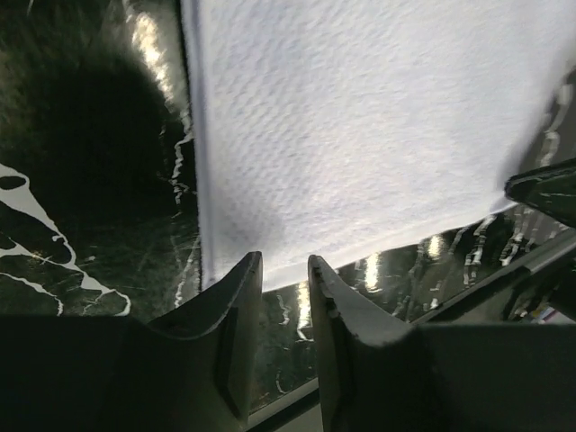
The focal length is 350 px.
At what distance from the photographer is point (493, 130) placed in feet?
0.75

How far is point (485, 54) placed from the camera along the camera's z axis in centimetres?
19.1

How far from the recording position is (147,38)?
0.11m

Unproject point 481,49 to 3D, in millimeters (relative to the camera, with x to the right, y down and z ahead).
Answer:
(103, -92, 187)

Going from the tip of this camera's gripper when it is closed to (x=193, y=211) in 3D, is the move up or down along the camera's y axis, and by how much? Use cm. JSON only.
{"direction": "up", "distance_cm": 2.3}

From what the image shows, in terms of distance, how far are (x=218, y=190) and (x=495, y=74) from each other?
17.6 cm

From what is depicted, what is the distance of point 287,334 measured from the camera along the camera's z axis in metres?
0.22

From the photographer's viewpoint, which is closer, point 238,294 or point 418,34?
point 238,294

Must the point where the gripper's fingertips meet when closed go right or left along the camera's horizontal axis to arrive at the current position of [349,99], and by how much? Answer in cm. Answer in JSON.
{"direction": "right", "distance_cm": 2.9}

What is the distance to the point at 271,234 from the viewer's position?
164 mm

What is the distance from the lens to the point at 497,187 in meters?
0.27

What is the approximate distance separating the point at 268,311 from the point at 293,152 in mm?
94

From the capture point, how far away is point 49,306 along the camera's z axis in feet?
0.43

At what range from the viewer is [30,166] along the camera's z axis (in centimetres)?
10.8

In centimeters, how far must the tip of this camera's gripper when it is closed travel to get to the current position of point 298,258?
4.0

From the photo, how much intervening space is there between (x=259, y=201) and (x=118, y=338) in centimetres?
12.5

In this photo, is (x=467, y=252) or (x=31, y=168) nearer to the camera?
(x=31, y=168)

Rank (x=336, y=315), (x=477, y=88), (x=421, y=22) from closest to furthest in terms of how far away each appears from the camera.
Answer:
1. (x=336, y=315)
2. (x=421, y=22)
3. (x=477, y=88)

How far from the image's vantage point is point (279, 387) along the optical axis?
0.803 ft

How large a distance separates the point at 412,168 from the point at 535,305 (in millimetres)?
361

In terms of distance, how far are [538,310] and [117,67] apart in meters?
0.53

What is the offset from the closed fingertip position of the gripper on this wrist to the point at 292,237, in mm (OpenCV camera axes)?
(4, -10, 32)

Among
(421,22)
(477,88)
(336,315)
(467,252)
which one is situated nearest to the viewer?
(336,315)

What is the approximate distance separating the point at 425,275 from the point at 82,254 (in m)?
0.24

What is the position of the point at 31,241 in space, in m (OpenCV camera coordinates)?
(-0.088, 0.008, 0.118)

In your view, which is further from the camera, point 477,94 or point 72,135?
point 477,94

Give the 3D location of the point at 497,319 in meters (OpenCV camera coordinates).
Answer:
(0.252, 0.121, 0.422)
